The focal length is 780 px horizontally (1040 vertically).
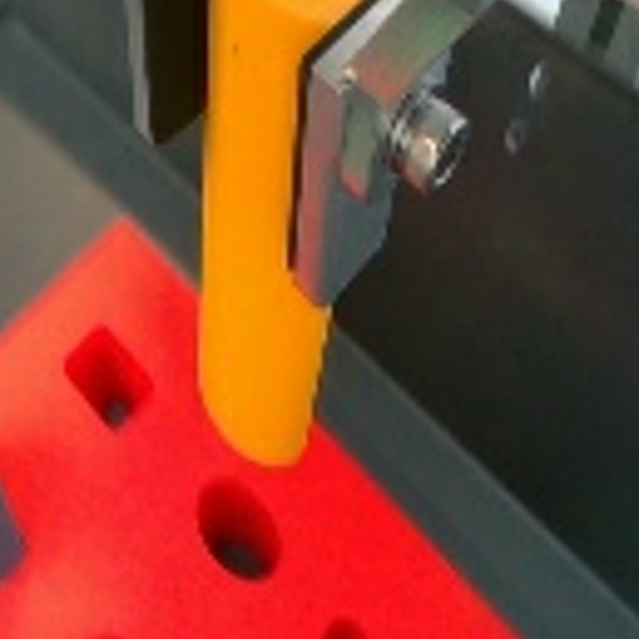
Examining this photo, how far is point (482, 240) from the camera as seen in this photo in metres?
0.34

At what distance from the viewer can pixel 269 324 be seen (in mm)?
169

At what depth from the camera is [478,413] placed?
0.37m

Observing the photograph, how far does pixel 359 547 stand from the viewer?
0.30 metres

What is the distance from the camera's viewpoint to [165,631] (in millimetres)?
282

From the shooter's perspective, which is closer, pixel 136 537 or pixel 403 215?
pixel 136 537

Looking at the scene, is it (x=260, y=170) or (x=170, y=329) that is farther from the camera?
(x=170, y=329)

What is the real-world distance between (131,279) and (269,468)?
93 mm

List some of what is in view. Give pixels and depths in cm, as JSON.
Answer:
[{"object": "peg", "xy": [274, 160], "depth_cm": 14.2}, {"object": "board", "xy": [101, 582], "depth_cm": 28.7}]

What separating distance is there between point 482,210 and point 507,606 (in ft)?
0.43

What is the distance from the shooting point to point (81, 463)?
30.6 centimetres

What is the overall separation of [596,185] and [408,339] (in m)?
0.11

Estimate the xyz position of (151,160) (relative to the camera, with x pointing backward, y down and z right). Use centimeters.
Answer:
(-44.0, -6.9, -9.7)

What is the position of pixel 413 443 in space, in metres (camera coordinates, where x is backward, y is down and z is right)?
(-0.382, 0.045, 0.044)

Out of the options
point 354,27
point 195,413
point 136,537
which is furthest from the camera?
point 195,413

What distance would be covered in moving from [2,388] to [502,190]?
8.54 inches

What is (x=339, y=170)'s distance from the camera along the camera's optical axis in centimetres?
12.3

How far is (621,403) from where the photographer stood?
1.077ft
